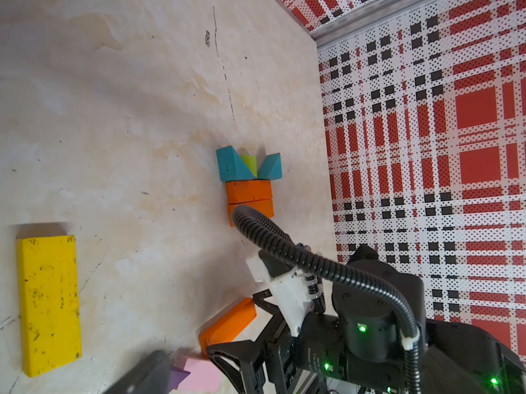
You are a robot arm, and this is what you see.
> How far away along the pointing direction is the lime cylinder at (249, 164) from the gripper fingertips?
31.0 centimetres along the approach axis.
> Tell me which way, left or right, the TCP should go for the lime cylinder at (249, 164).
Going by the photo, left.
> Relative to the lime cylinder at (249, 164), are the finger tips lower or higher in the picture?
The finger tips are lower in the picture.
